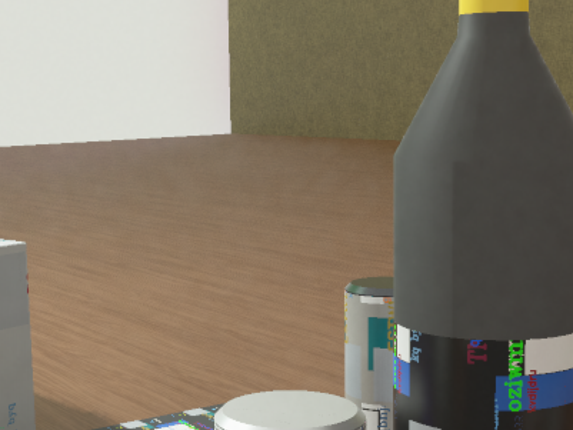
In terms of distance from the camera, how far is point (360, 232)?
203.8cm

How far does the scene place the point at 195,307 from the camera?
4.509 ft

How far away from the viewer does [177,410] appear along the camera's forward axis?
940 mm

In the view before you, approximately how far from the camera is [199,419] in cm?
88.2

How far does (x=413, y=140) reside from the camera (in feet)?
1.709

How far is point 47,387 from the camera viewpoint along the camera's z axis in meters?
1.013

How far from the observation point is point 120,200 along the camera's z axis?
2664 millimetres

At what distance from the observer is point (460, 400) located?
0.510 m

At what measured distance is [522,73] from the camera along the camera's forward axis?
0.510 metres
